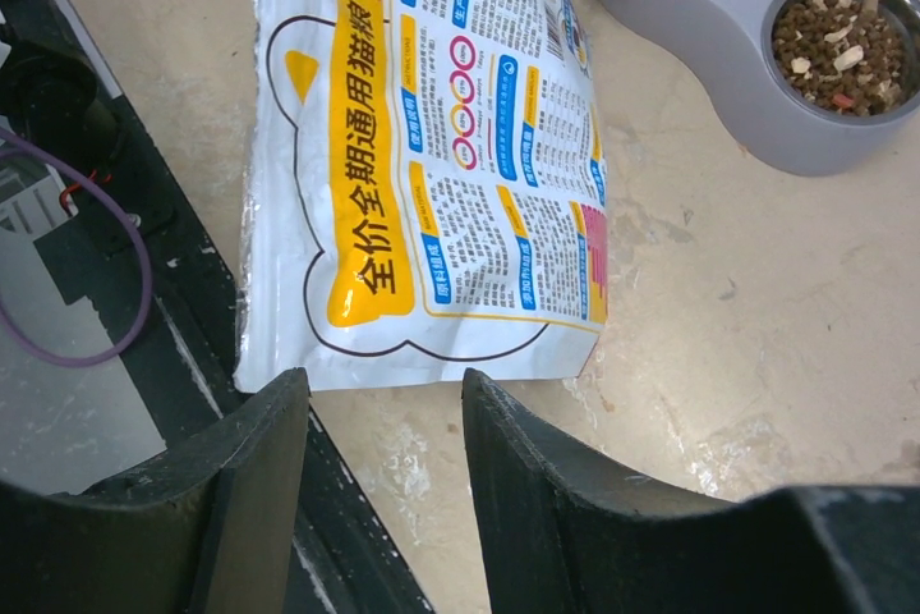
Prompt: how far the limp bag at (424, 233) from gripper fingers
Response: 126 millimetres

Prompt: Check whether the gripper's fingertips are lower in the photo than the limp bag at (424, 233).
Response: yes

